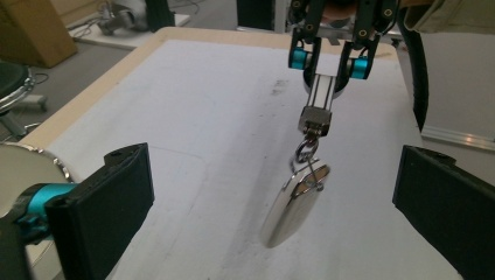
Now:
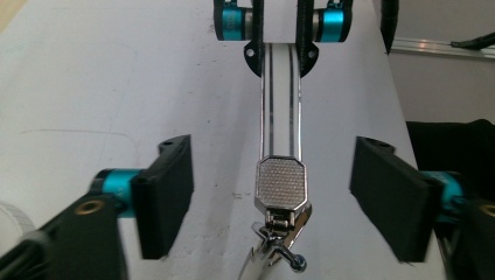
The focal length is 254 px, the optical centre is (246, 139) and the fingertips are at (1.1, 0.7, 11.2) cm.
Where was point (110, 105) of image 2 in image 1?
[191, 135]
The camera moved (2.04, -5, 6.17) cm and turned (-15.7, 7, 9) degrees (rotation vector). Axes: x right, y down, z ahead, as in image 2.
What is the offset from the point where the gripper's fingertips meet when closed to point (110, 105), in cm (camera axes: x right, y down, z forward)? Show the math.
In image 1: (191, 135)
Lens distortion: small
With the camera's turn undone = (191, 135) rotated by (15.7, -7, -9) degrees = (149, 74)
Shift in x = 149 - 110 = 39 px
Pixels from centre = 149 - 246 = -97 px
Depth = (focal length × move right - pixels from centre × move ahead) / shift = (254 × 2.04 - (-97) × 6.17) / 39 = (518.16 - (-598.49)) / 39 = 1116.65 / 39 = 28.6 cm
Right of the camera = (x - centre x) × depth / focal length = (110 - 246) × 28.6 / 254 = -15.3 cm
Down from the camera = (y - centre y) × depth / focal length = (105 - 139) × 28.6 / 254 = -3.8 cm
Offset = (right, down, depth) - fingertips = (-15.3, -3.8, 28.6) - (1.1, 0.7, 11.2) = (-16.4, -4.5, 17.4) cm
Between the fingers? no
